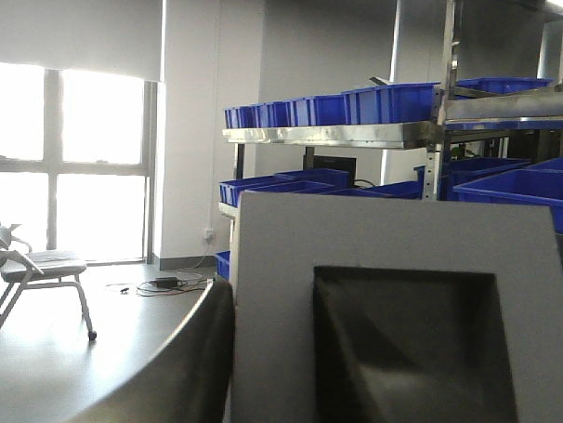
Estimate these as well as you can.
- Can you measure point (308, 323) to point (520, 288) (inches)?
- The real-world distance between point (308, 323) and point (520, 288) is approximately 2.1 inches.
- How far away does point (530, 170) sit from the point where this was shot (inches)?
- From the lens, point (530, 170) is about 65.8 inches away.
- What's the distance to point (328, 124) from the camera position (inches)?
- From where the picture was taken, point (328, 124) is about 81.8 inches away.
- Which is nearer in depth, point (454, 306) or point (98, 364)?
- Between point (454, 306) and point (98, 364), the one that comes first in depth is point (454, 306).
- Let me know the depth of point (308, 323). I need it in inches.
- Point (308, 323) appears at a camera distance of 4.1 inches.
